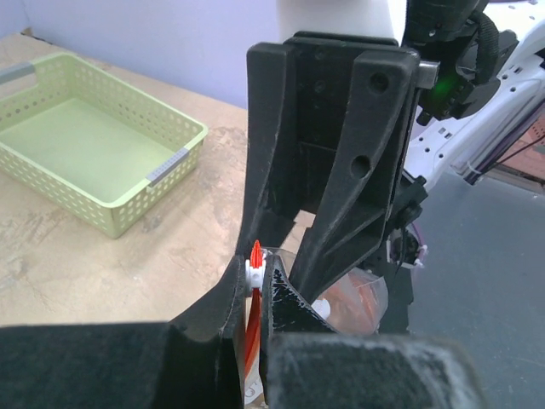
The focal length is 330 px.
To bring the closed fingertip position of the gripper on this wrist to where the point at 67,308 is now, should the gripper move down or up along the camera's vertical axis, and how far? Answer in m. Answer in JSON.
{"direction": "down", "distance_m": 0.091}

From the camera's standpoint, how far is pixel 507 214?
2.325ft

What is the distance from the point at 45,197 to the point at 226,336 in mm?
497

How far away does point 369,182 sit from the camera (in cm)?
16.5

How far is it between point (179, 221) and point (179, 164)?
85mm

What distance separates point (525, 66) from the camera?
0.388m

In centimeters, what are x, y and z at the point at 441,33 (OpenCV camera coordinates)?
(9.3, -9.8, 18.5)

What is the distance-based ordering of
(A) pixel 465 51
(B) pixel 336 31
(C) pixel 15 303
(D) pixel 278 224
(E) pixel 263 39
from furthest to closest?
(E) pixel 263 39
(C) pixel 15 303
(A) pixel 465 51
(D) pixel 278 224
(B) pixel 336 31

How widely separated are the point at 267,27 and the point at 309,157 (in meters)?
0.552

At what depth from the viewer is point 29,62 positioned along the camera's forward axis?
50.3cm

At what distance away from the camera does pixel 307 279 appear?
0.477 feet

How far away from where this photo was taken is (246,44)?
2.169 ft

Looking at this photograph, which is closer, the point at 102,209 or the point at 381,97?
the point at 381,97

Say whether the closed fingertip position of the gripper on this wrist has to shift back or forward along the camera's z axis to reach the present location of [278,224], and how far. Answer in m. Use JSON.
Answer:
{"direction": "forward", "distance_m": 0.031}

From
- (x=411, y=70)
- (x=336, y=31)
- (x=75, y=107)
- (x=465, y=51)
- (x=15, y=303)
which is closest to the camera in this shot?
(x=411, y=70)

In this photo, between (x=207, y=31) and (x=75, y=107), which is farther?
(x=207, y=31)

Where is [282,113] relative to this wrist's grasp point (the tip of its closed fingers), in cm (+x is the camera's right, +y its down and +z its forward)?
(1.1, -6.8, 0.4)

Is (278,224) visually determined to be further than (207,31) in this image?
No

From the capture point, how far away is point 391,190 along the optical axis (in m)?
0.163

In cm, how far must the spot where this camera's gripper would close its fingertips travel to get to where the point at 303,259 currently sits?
2.0

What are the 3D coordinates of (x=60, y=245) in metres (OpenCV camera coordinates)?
(-0.277, 0.049, 0.419)

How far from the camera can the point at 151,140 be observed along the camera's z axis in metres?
0.578

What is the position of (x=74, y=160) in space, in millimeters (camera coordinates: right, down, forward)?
(-313, -72, 508)

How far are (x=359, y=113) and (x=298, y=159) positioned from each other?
5.4cm

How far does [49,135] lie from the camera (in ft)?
1.730

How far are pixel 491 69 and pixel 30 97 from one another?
0.622 m

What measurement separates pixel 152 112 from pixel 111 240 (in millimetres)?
224
